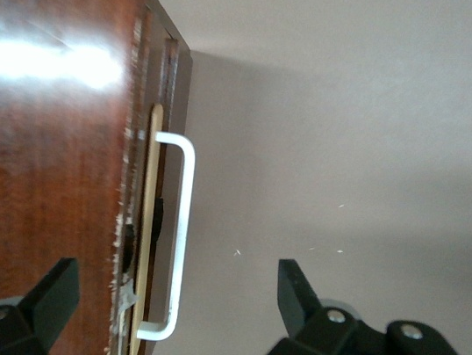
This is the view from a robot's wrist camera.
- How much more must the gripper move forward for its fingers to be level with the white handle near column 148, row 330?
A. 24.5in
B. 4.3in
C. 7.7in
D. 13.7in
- B. 4.3in
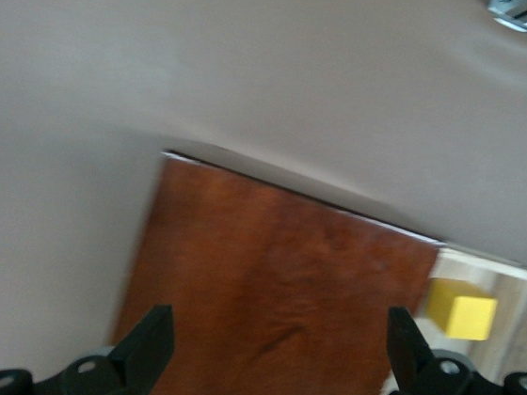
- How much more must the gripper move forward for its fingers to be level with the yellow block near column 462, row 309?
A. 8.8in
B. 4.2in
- A. 8.8in
